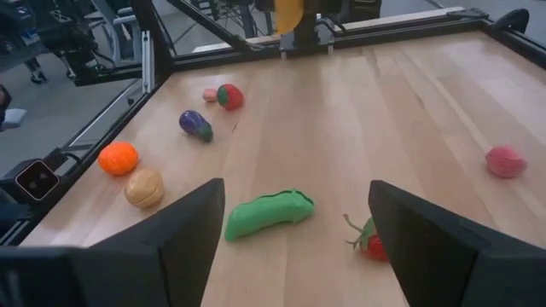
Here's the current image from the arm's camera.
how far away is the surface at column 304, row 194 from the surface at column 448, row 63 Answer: roughly 40 cm
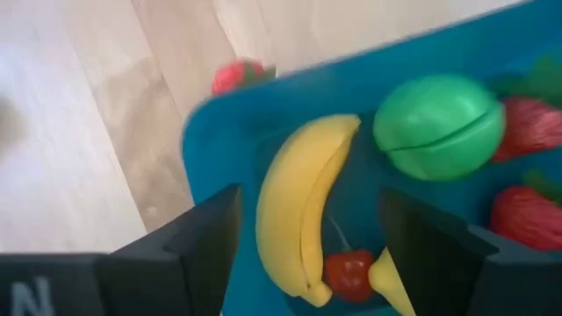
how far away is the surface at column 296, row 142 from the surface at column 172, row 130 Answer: roughly 9 cm
